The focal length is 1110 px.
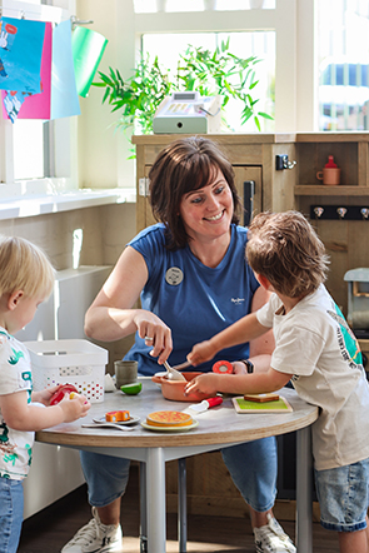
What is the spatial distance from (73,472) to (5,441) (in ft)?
4.38

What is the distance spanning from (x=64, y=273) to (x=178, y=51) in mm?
1066

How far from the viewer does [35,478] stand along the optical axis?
3514mm

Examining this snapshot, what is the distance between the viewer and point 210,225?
3.18 m

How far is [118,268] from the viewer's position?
3.24m

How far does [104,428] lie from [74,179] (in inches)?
79.8

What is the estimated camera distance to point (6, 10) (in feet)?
12.3

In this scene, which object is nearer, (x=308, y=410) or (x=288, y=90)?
(x=308, y=410)

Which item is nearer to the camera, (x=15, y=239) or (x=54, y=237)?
(x=15, y=239)

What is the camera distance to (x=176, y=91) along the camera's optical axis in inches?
157

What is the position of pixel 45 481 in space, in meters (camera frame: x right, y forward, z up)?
(-0.46, 3.60, -0.67)

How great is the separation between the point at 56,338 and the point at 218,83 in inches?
48.3

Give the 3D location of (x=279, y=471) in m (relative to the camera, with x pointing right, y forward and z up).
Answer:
(0.32, 3.73, -0.66)

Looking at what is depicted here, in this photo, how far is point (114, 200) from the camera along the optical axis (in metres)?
4.25

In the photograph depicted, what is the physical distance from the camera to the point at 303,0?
422cm

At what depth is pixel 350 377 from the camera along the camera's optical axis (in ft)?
9.15

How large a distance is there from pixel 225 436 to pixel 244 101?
203cm

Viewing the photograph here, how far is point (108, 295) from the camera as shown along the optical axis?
3.22 meters

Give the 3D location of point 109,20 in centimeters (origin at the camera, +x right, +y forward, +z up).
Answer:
(-29, 436, 100)

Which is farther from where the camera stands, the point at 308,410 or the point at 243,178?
the point at 243,178

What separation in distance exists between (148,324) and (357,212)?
140 centimetres
